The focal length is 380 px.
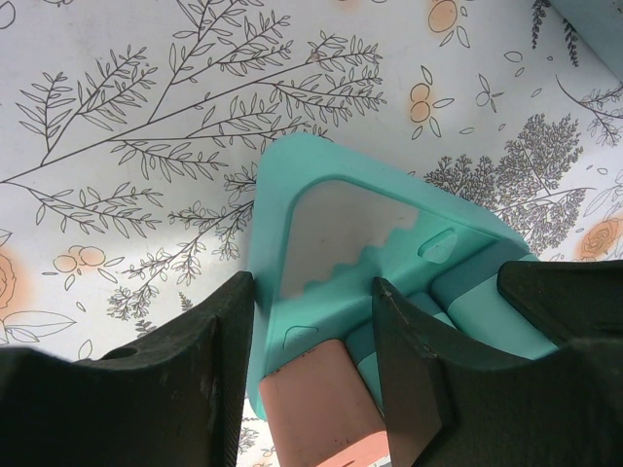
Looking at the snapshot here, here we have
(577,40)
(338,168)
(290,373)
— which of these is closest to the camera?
(338,168)

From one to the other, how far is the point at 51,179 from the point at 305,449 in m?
0.13

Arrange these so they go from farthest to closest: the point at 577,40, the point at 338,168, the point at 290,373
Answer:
the point at 577,40 > the point at 290,373 > the point at 338,168

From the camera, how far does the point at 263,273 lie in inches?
5.52

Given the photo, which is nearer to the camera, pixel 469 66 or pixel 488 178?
pixel 469 66

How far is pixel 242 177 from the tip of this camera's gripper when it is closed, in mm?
51

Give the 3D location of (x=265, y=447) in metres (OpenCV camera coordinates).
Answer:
(-0.027, 0.136, 0.242)

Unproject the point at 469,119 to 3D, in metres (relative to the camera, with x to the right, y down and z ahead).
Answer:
(0.075, -0.053, 0.175)

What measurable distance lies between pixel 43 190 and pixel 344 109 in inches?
4.67

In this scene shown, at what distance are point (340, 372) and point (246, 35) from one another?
128mm

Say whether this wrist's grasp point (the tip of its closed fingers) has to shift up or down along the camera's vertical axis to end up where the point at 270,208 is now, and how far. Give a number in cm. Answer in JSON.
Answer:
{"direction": "up", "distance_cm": 2.8}

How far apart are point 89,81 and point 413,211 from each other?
11.9 cm

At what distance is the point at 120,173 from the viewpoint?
144 mm

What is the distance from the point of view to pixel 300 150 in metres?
0.13

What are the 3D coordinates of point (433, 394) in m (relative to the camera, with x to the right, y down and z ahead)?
(0.022, 0.028, 0.065)

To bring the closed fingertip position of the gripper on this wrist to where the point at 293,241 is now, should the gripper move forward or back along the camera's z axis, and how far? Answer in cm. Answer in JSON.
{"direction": "back", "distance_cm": 2.7}

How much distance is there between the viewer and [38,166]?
13.5 centimetres

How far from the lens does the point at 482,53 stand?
16.2 cm

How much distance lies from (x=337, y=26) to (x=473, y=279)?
110 millimetres

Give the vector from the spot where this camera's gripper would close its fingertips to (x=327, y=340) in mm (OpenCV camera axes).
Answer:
(7, 24, 6)

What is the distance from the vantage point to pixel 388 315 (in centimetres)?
10.5

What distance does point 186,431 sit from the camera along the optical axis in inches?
2.79

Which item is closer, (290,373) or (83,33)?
(83,33)

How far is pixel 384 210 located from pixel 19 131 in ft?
0.41

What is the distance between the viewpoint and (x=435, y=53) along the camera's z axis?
15.6 centimetres

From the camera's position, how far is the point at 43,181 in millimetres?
137

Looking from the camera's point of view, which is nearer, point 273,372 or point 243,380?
point 243,380
